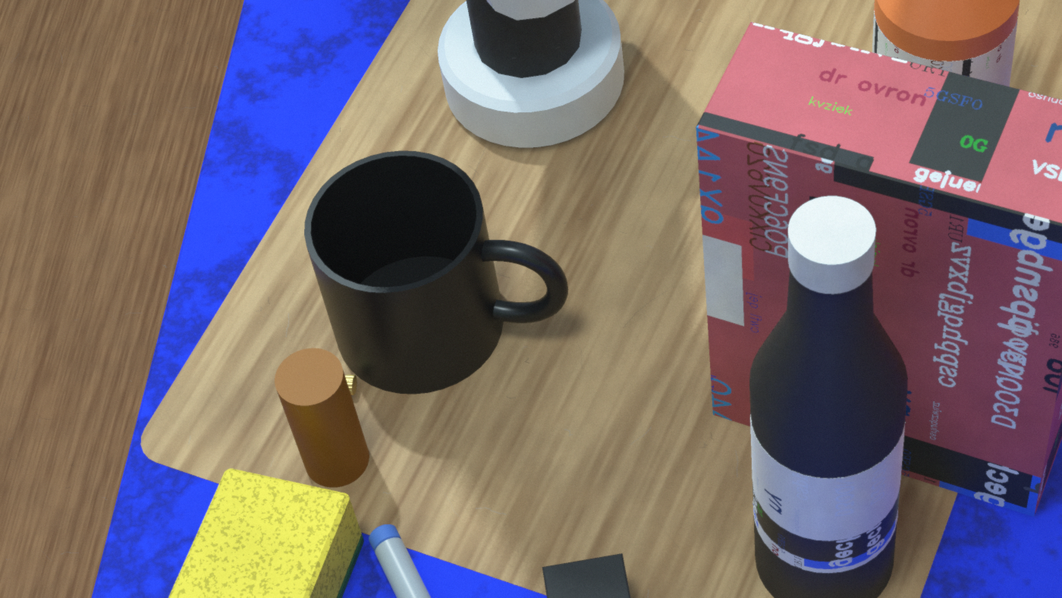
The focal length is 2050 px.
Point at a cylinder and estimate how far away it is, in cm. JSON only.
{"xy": [322, 417], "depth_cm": 89.4}
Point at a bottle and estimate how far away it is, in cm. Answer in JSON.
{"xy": [827, 417], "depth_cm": 75.8}
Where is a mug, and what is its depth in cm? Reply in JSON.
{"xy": [410, 242], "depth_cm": 100.0}
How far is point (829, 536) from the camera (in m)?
0.819
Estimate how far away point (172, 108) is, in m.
2.322
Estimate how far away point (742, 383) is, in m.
0.909
